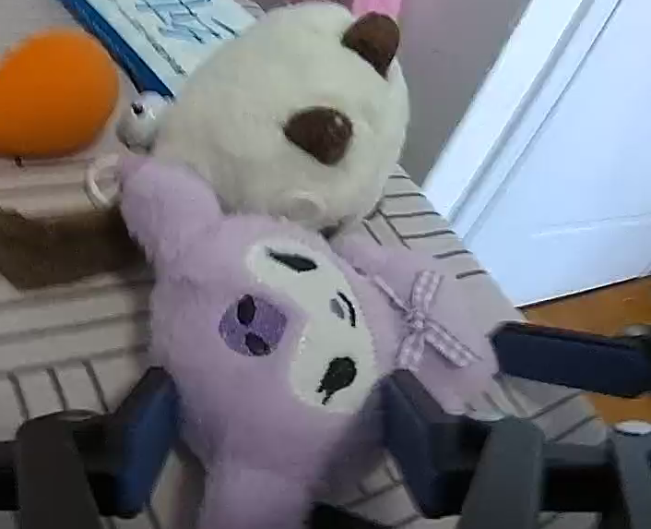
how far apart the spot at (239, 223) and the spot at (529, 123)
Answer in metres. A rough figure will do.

0.72 meters

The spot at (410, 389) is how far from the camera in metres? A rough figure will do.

0.14 meters

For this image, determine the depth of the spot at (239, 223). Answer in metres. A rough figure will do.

0.18 meters

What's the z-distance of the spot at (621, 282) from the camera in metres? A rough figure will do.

1.49 meters

